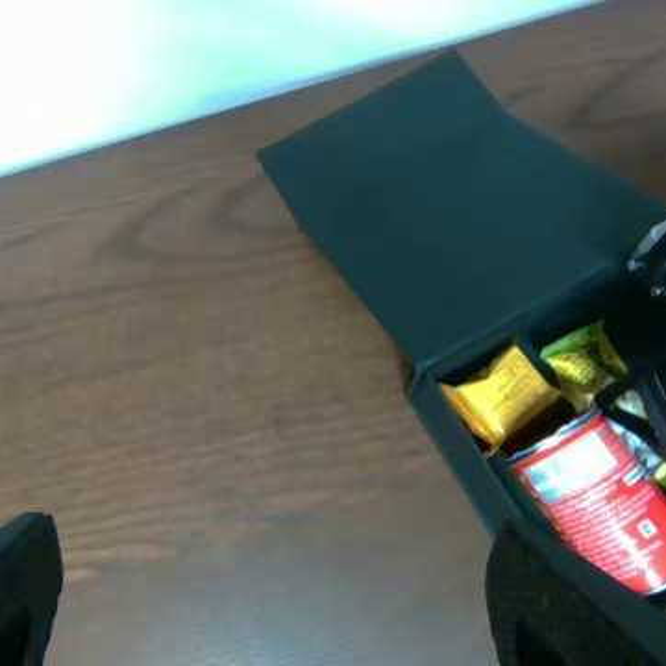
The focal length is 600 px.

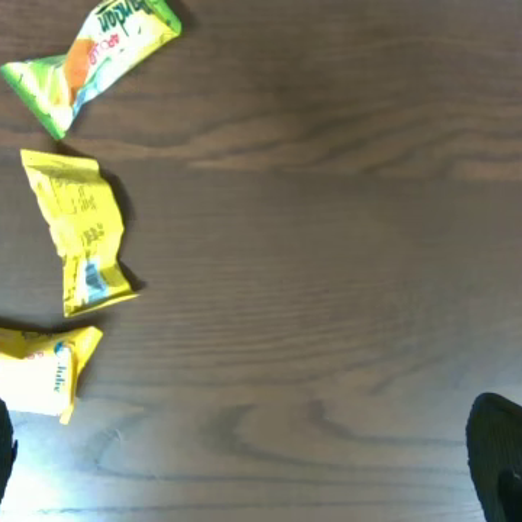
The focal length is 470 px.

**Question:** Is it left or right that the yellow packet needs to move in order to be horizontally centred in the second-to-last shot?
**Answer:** Left.

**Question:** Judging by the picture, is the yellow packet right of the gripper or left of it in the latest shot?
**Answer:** Left.

